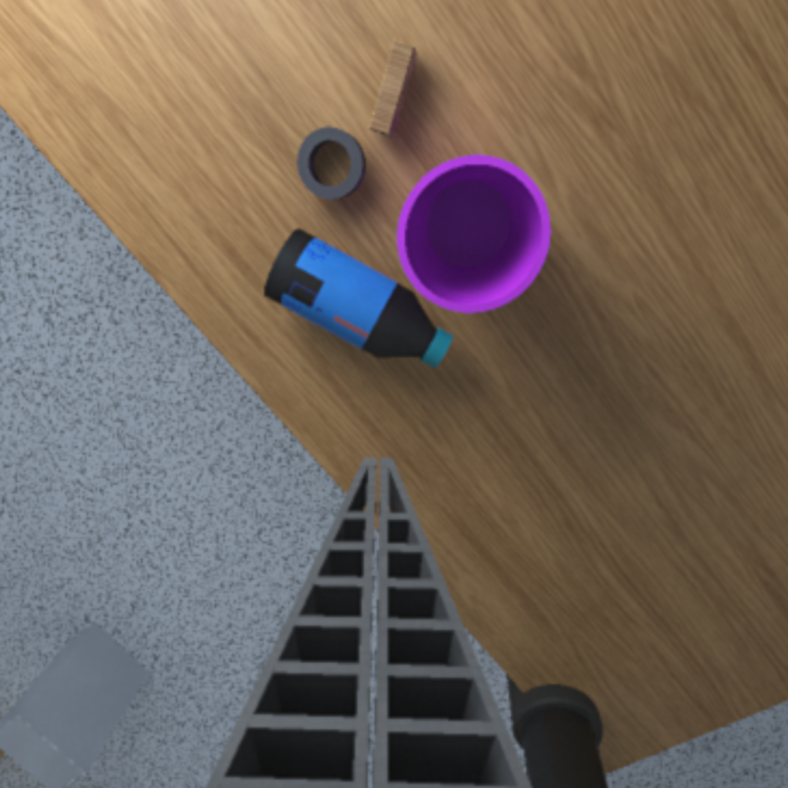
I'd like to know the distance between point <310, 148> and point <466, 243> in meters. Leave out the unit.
0.137
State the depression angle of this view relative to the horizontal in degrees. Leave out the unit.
70
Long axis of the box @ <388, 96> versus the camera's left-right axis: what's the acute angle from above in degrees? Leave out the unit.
72
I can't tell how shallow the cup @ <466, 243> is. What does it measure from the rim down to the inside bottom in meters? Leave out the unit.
0.125
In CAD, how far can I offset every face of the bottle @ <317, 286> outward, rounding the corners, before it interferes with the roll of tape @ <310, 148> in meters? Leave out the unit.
0.027
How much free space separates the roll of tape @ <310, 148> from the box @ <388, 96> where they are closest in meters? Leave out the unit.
0.013
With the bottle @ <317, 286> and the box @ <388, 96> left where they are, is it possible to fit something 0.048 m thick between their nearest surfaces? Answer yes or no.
yes
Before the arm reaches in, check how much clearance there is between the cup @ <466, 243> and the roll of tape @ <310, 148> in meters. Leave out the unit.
0.050
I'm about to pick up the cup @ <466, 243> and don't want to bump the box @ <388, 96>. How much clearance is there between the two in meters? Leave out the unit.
0.047
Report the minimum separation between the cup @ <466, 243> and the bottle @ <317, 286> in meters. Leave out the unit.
0.023
